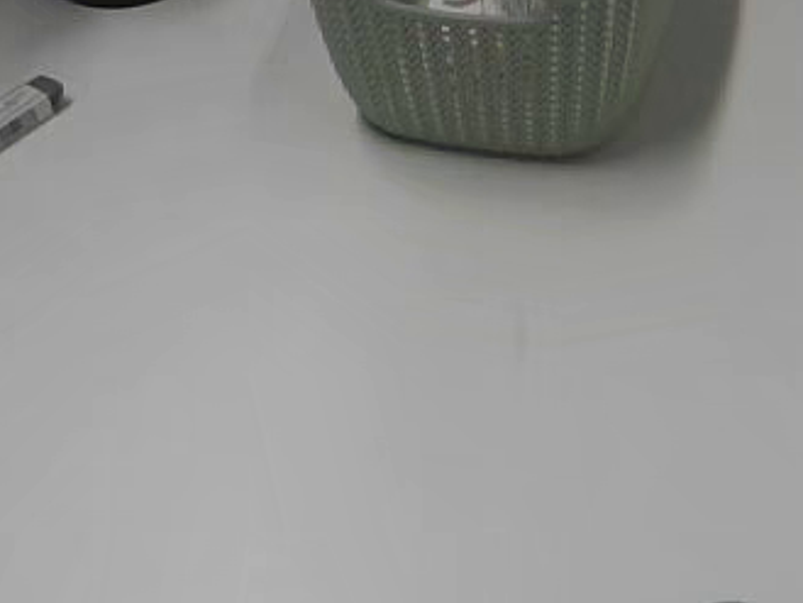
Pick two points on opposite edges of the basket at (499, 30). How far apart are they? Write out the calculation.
Actual size ≈ 13.5 cm
Edge pixels: (323, 31), (662, 31)
Apparent size = 662 − 323 = 339 px
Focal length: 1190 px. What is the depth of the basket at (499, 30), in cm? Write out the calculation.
Distance = focal length × actual size ÷ apparent size = 1190 × 13.5 ÷ 339 = 47.4 cm
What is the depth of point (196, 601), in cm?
38.2
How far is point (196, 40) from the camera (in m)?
0.562
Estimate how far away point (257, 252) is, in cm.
47.8
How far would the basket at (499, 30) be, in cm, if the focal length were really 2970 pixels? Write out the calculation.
Distance = focal length × actual size ÷ apparent size = 2970 × 13.5 ÷ 339 = 118.3 cm
